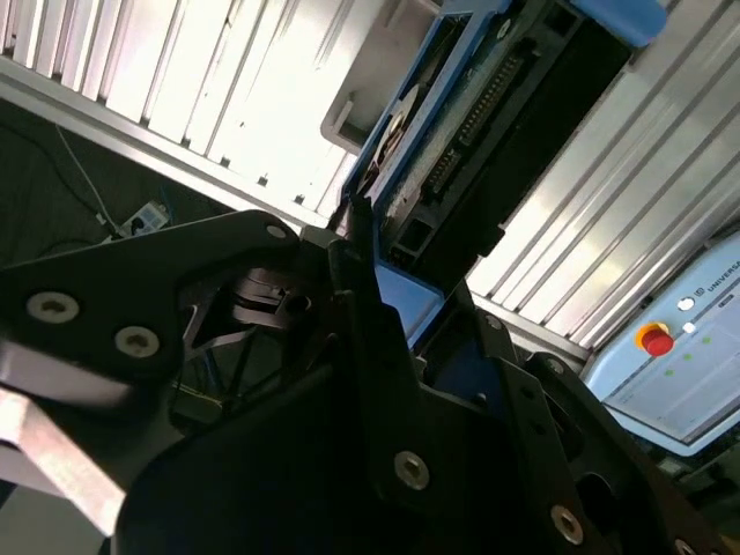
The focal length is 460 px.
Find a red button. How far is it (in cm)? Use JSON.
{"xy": [658, 340], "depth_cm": 49.2}
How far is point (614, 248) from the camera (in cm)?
49.7
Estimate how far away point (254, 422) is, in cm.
6.9
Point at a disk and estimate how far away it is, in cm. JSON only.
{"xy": [463, 128], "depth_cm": 10.9}
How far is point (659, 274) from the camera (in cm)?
51.1
